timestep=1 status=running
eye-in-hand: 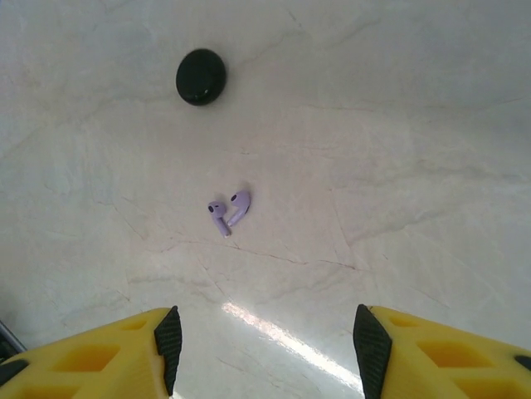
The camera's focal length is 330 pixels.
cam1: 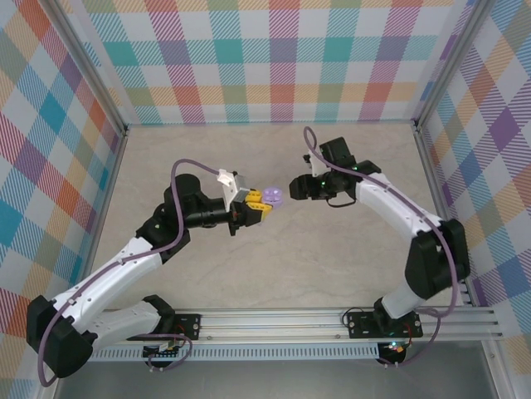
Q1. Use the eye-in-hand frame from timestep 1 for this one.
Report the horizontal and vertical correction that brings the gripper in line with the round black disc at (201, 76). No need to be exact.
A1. The lateral and vertical move bringing the gripper in line with the round black disc at (201, 76) is 5cm to the left and 4cm up.

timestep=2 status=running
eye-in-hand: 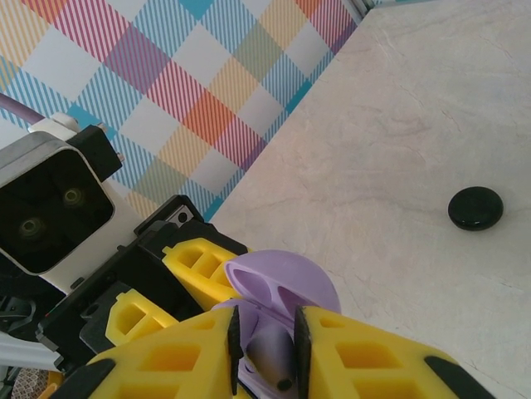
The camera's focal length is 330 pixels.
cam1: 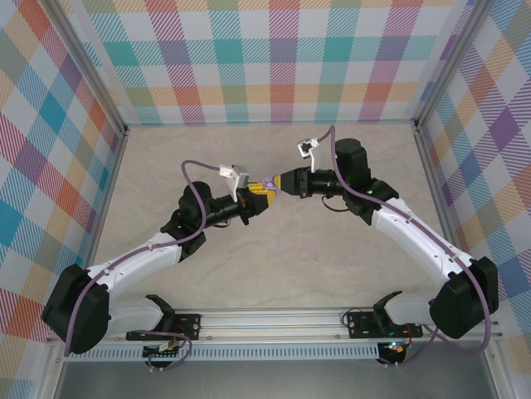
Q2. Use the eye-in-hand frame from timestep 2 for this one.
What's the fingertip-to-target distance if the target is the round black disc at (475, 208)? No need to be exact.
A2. Distance from the claw tips to the round black disc at (475, 208) is estimated at 33cm.

